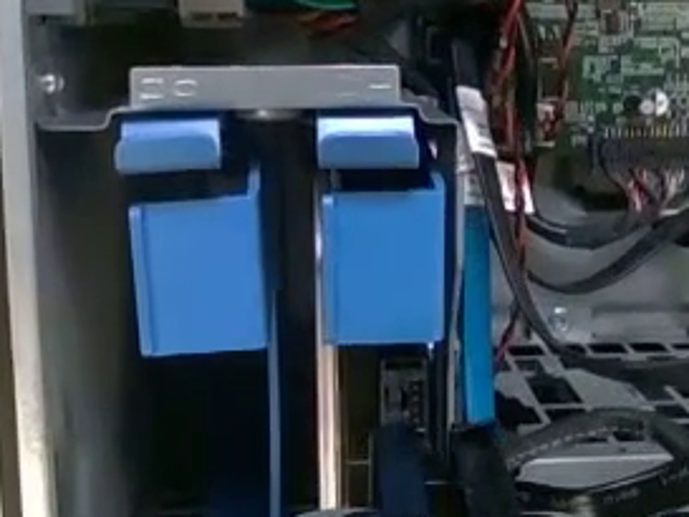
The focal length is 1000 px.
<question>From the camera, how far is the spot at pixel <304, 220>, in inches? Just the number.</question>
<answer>7.1</answer>
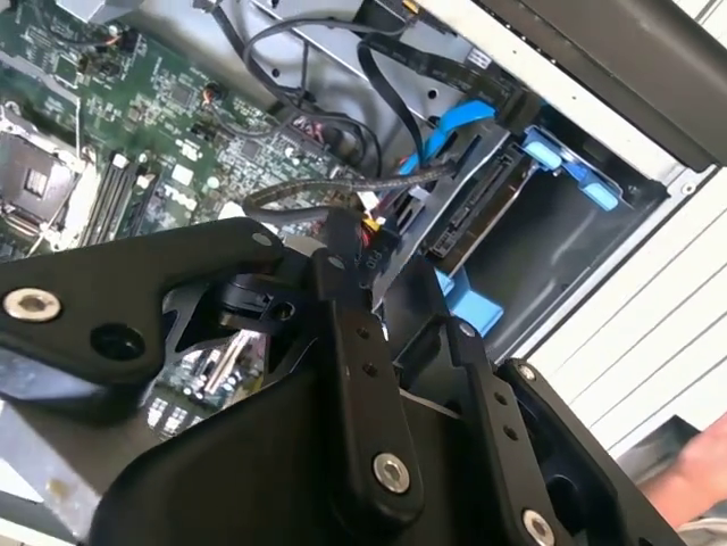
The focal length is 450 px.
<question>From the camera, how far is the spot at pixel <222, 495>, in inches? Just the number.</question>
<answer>2.4</answer>
